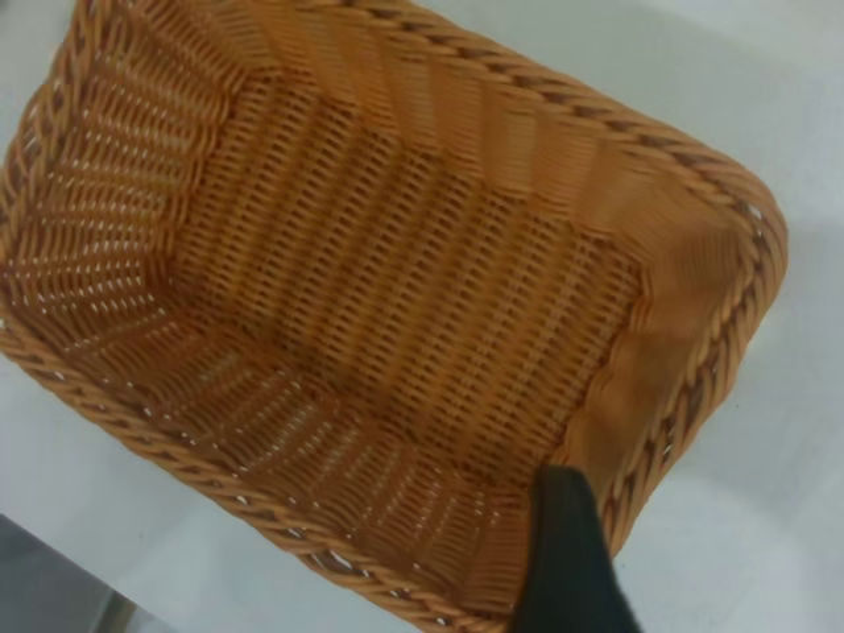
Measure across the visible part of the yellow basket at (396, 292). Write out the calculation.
True size ≈ 20.7 cm
Opposite edges: (243, 518), (481, 37)
Size in the image = √((481 − 243)² + (518 − 37)²) = 537 px
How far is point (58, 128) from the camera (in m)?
0.339
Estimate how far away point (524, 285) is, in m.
0.364
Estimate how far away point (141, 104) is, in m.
0.367
